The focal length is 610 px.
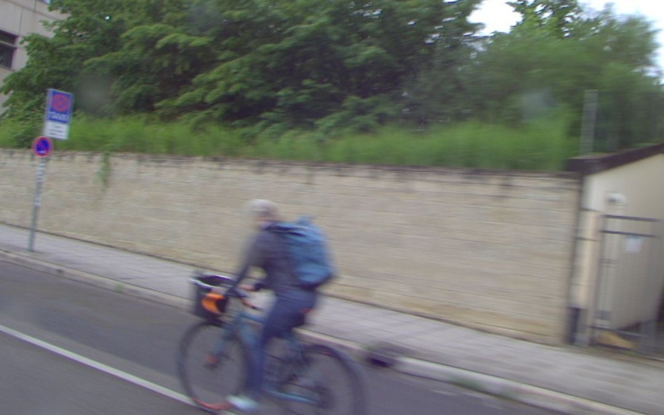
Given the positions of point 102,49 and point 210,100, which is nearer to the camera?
point 210,100

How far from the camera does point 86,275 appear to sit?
10.9 m

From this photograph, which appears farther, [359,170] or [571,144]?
[359,170]

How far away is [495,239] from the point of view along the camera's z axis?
9811 millimetres

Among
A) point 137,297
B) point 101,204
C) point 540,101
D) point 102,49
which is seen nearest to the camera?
point 137,297

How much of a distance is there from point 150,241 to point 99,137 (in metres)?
3.79

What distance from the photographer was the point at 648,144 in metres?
12.7

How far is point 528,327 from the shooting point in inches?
366

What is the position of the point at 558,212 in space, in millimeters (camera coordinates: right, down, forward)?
(3555, 82, 9290)

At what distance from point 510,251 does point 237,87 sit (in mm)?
8815

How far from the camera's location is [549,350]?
876 centimetres

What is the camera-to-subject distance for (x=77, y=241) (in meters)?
16.0

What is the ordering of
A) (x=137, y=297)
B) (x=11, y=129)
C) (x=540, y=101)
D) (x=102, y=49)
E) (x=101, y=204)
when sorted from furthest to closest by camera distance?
(x=102, y=49), (x=11, y=129), (x=101, y=204), (x=540, y=101), (x=137, y=297)

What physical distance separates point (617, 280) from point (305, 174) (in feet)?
21.1

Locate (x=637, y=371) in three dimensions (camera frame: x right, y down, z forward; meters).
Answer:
(4.11, 2.13, 7.85)

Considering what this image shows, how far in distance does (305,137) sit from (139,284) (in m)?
4.75

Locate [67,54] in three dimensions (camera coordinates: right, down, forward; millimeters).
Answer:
(-8649, -4834, 21176)

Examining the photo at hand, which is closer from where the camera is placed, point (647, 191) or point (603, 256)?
point (603, 256)

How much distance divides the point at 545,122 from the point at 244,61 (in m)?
8.92

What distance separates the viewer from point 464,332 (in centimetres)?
941

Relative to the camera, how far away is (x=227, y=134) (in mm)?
16892

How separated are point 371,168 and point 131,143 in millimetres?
7421

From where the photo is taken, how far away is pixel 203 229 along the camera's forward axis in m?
13.7
